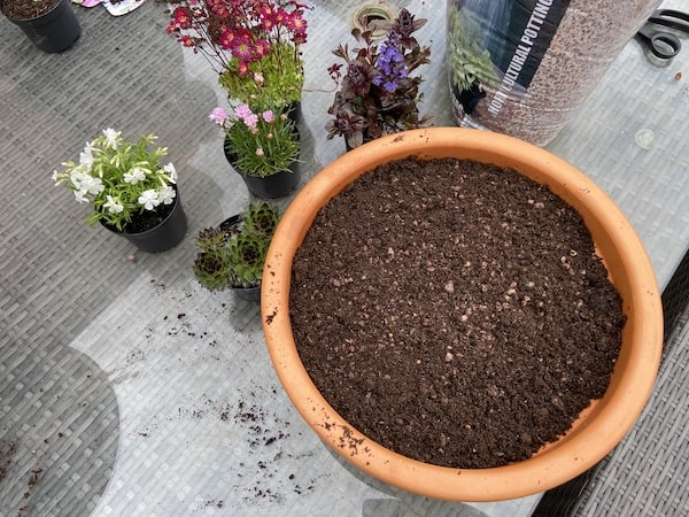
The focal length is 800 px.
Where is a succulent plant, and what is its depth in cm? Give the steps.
Position in the image: (235, 249)
Edges: (202, 285), (276, 208)
Size in pixels = √((276 − 202)² + (285 − 208)²) = 107 px
Real size ≈ 11.2 cm
Depth = focal length × real size ÷ size in pixels = 800 × 11.2 ÷ 107 = 83.7 cm
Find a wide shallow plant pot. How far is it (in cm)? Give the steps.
Position in the image: (585, 427)
Edges: (275, 234), (647, 393)
Size in pixels = √((647 − 275)² + (393 − 234)²) = 405 px
Real size ≈ 36.6 cm
Depth = focal length × real size ÷ size in pixels = 800 × 36.6 ÷ 405 = 72.3 cm
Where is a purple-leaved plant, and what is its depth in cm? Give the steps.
Position in the image: (378, 84)
Edges: (349, 146), (411, 14)
Size in pixels = √((411 − 349)² + (146 − 14)²) = 146 px
Real size ≈ 15.3 cm
Depth = focal length × real size ÷ size in pixels = 800 × 15.3 ÷ 146 = 83.8 cm
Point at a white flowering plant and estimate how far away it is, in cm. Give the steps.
Position in the image: (121, 180)
Edges: (55, 170), (176, 192)
Size in pixels = √((176 − 55)² + (192 − 170)²) = 123 px
Real size ≈ 13.0 cm
Depth = focal length × real size ÷ size in pixels = 800 × 13.0 ÷ 123 = 84.6 cm
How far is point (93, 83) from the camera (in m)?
1.048
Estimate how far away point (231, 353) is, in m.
0.889
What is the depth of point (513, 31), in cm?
79.7
